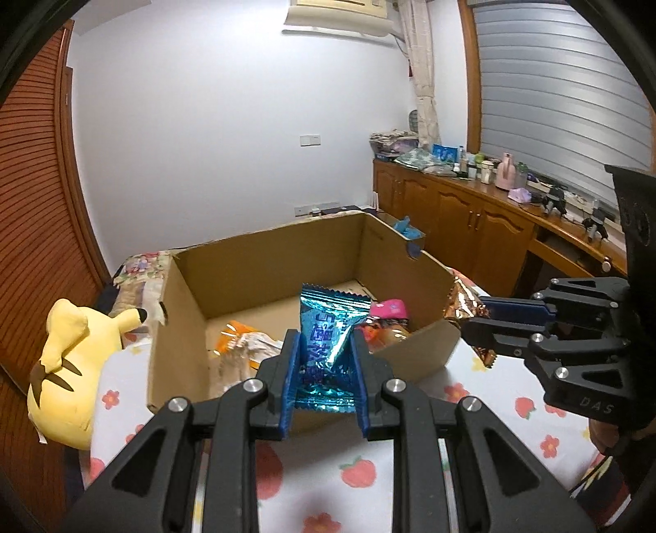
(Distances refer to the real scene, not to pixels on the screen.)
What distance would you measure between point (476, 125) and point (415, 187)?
72.6 centimetres

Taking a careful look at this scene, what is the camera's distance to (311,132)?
179.1cm

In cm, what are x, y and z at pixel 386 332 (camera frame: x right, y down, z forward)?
(7.4, 7.4, 29.7)

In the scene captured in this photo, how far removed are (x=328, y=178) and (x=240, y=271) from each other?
1.890 meters

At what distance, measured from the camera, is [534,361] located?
92 millimetres

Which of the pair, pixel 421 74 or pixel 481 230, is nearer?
pixel 481 230

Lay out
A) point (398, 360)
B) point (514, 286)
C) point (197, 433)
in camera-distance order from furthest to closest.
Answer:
point (514, 286), point (398, 360), point (197, 433)

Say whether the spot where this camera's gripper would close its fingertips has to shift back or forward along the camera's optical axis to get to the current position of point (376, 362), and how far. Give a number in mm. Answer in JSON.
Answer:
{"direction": "back", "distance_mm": 37}

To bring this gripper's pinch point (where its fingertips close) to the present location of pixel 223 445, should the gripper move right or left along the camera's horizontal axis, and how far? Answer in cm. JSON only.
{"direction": "left", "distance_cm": 2.7}

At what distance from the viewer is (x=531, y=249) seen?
3.095 feet

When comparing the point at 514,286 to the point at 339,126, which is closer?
the point at 514,286

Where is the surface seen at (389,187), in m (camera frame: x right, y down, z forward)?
(0.535, -0.707, 1.993)

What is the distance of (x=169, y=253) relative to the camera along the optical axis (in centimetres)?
110.6

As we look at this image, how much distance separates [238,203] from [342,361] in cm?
198.1

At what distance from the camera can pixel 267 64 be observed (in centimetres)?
136.3

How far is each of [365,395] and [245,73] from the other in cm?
205.0

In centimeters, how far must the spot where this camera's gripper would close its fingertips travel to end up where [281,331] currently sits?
23.3

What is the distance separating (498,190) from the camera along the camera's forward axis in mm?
1233

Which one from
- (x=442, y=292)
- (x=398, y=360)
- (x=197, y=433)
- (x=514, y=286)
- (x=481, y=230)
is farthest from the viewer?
(x=481, y=230)

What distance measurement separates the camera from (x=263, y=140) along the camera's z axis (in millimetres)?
1685

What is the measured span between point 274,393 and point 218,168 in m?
1.952

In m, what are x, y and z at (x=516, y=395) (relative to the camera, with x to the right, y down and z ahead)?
(0.247, 0.160, 0.227)

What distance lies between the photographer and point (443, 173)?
4.792ft

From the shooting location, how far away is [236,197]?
72.26 inches

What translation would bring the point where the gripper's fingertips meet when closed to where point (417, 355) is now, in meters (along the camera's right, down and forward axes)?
(0.083, 0.041, 0.080)

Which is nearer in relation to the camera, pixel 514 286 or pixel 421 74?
pixel 514 286

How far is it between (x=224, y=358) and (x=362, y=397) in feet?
0.781
